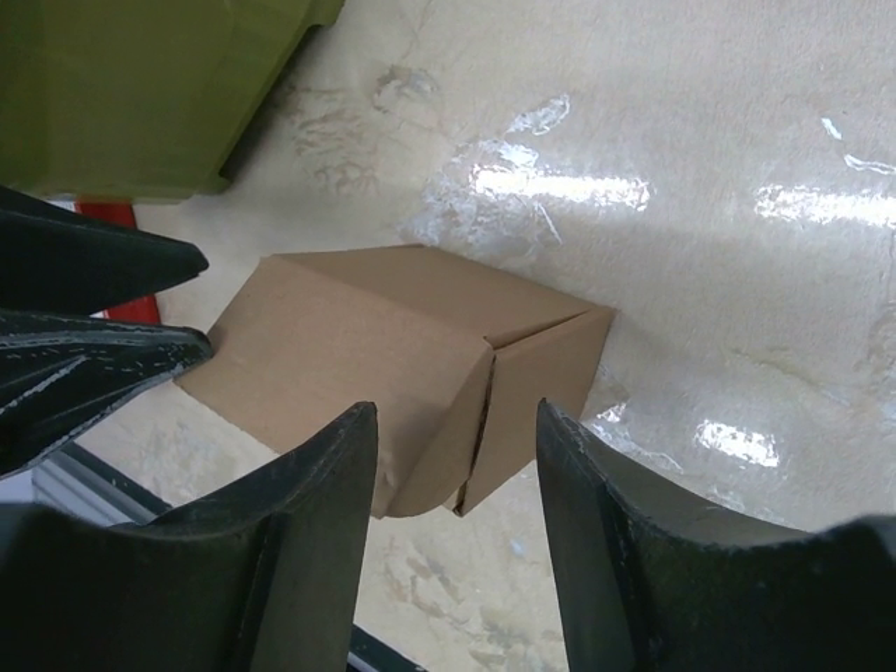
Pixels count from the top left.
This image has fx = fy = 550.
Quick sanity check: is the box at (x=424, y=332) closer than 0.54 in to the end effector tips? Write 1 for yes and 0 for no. 0
